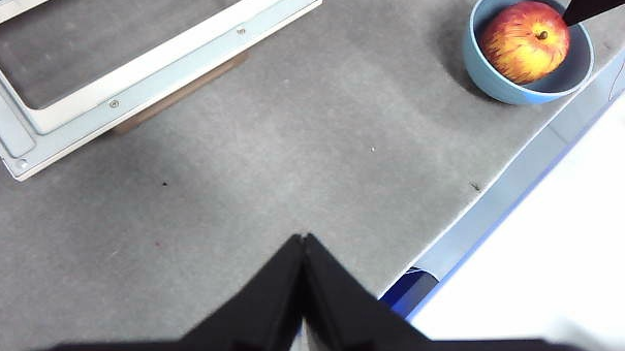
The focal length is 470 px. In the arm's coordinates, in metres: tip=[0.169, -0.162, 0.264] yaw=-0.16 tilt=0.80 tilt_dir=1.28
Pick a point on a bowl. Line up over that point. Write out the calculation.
Bowl: pixel (496, 80)
Where the gripper would land: (261, 337)
Gap right in the picture ≈ 0.200 m
Gap up in the picture ≈ 0.213 m
Picture right, in the arm's axes = (cos(yaw), sin(yaw)) = (cos(-0.16), sin(-0.16)) = (0.987, -0.159)
Picture up, in the arm's axes = (-sin(yaw), cos(yaw)) = (0.159, 0.987)
Move = gap right × picture right + gap up × picture up = 0.200 × (0.987, -0.159) + 0.213 × (0.159, 0.987) = (0.231, 0.178) m
New position = tip + move = (0.169, -0.162) + (0.231, 0.178) = (0.400, 0.016) m
Distance to move = √(0.231² + 0.178²) = 0.292 m
Already lined up (within 0.02 m)? 0.292 ≥ 0.02, so no
